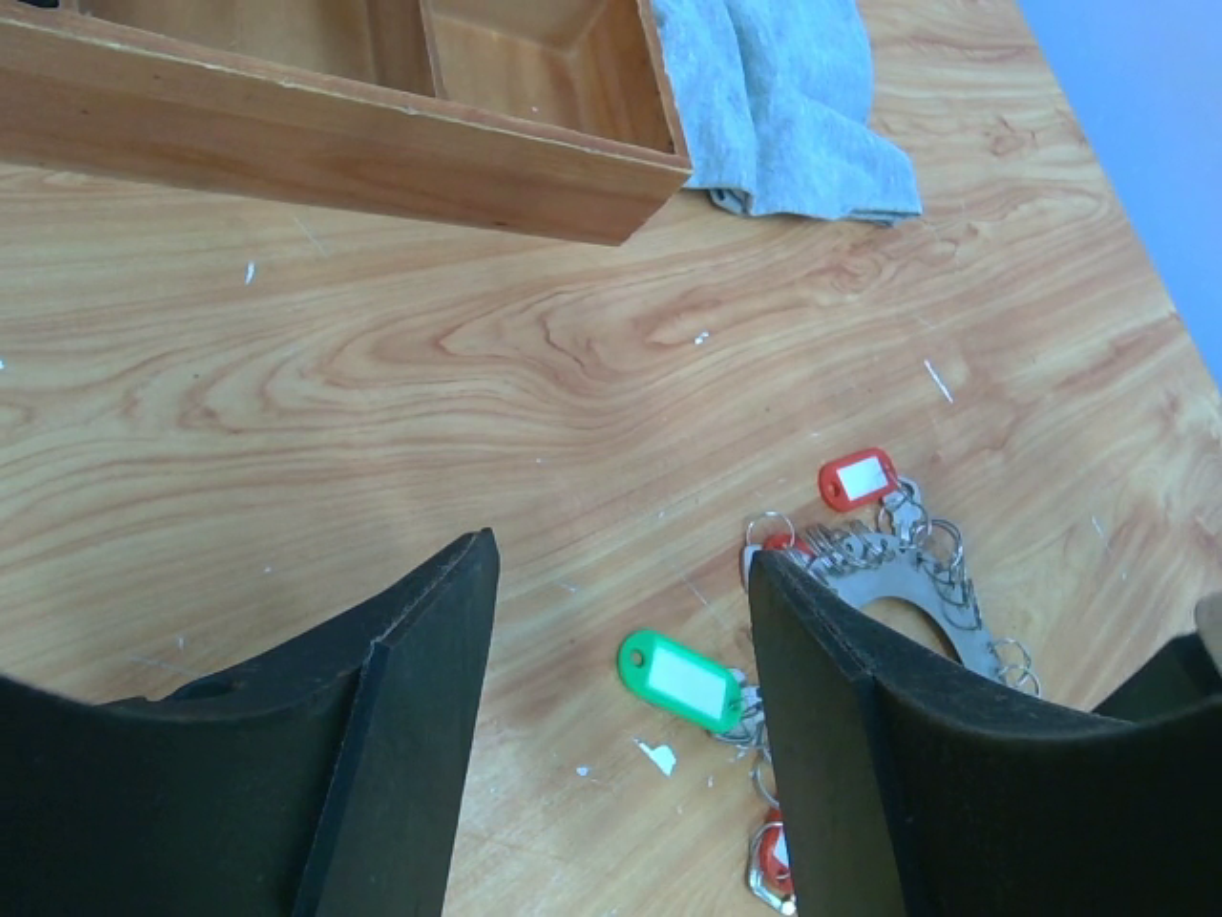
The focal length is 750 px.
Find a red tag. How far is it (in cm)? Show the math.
Location: (860, 478)
Edge pixels: (848, 457), (866, 503)
Size in the image = √((866 - 848)² + (503 - 457)²) = 49 px
True size ≈ 2.1 cm
Distance from the camera = focal length · true size / size in the image = 750 · 2.1 / 49 = 32.1 cm
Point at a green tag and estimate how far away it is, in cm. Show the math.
Location: (663, 673)
Edge pixels: (666, 710), (695, 654)
Size in the image = √((695 - 666)² + (710 - 654)²) = 63 px
True size ≈ 2.1 cm
Distance from the camera = focal length · true size / size in the image = 750 · 2.1 / 63 = 25.0 cm
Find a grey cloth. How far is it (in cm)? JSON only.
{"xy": [770, 75], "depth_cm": 33.4}
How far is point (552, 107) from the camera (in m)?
0.290
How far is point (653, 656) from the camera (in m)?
0.240
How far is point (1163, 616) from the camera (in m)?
0.440
